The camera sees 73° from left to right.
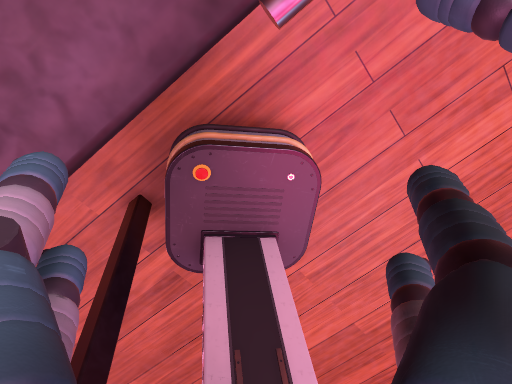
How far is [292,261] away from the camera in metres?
1.106

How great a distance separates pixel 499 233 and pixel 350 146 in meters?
1.171

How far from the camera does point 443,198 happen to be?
9.8cm

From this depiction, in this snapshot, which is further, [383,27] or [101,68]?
[383,27]

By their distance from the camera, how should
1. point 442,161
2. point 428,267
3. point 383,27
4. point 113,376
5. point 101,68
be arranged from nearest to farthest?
1. point 428,267
2. point 101,68
3. point 383,27
4. point 442,161
5. point 113,376

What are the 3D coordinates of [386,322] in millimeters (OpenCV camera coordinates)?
(647, 647, 1711)

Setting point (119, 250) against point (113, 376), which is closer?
point (119, 250)

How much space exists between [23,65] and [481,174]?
4.949 feet

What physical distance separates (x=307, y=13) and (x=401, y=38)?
30.6 centimetres

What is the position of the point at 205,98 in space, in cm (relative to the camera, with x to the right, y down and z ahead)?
(-15.5, -28.8, 106.1)

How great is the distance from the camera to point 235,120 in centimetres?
110.7

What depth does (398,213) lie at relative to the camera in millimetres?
1380

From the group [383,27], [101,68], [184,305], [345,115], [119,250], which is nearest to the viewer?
[101,68]

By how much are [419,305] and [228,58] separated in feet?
3.310

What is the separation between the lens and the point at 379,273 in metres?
1.535

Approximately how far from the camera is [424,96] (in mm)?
1149

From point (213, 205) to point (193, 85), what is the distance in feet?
1.219

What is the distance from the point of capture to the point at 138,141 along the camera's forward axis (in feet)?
3.611

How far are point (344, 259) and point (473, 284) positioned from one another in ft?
4.821

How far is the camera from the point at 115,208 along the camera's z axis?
1208 millimetres

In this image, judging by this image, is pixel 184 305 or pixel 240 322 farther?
pixel 184 305

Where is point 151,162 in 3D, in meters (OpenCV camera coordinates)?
(-0.346, -0.098, 1.141)

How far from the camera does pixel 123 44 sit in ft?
0.807
